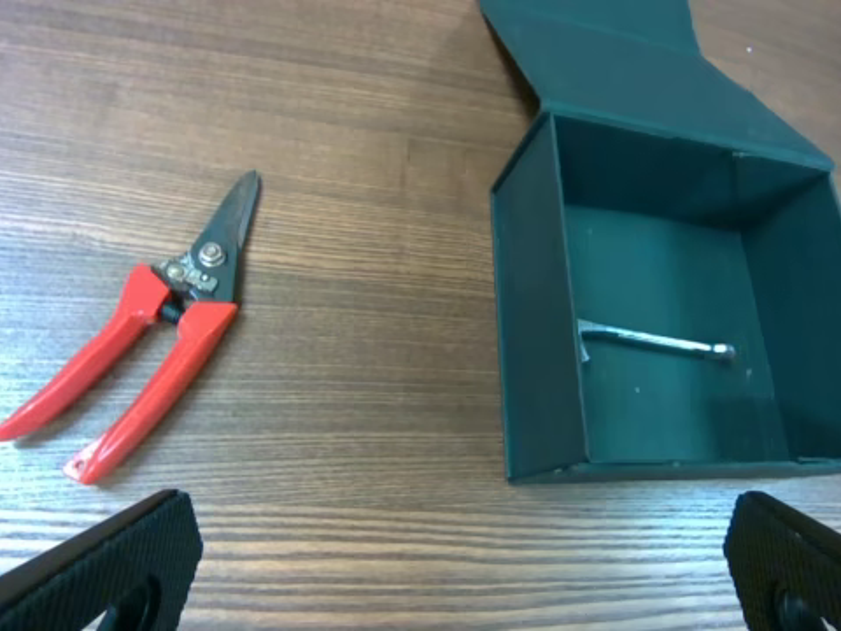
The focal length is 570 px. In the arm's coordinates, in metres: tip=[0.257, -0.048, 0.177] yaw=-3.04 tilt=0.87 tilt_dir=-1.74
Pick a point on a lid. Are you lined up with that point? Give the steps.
Lid: at (615, 69)
Spot straight below the gripper: (341, 529)
Error right in the image ≈ 0.146 m
Error up in the image ≈ 0.283 m
Image right, in the arm's axes = (cos(yaw), sin(yaw)) = (cos(-3.04), sin(-3.04)) = (-0.995, -0.101)
Image up, in the arm's axes = (-sin(yaw), cos(yaw)) = (0.101, -0.995)
Move = error right * image right + error up * image up = 0.146 * (-0.995, -0.101) + 0.283 * (0.101, -0.995) = (-0.117, -0.296) m
Target = tip + move = (0.257, -0.048) + (-0.117, -0.296) = (0.140, -0.344) m
Distance to move = sqrt((-0.117)^2 + (-0.296)^2) = 0.318 m
Lined up (within 0.02 m)? 0.318 >= 0.02, so no
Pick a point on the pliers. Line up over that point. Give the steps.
Pliers: at (179, 291)
Spot straight below the gripper: (341, 529)
Error right in the image ≈ -0.087 m
Error up in the image ≈ 0.105 m
Image right, in the arm's axes = (cos(yaw), sin(yaw)) = (cos(-3.04), sin(-3.04)) = (-0.995, -0.101)
Image up, in the arm's axes = (-sin(yaw), cos(yaw)) = (0.101, -0.995)
Move = error right * image right + error up * image up = -0.087 * (-0.995, -0.101) + 0.105 * (0.101, -0.995) = (0.097, -0.096) m
Target = tip + move = (0.257, -0.048) + (0.097, -0.096) = (0.354, -0.144) m
Distance to move = sqrt(0.097^2 + (-0.096)^2) = 0.136 m
Lined up already (within 0.02 m)? 0.136 >= 0.02, so no
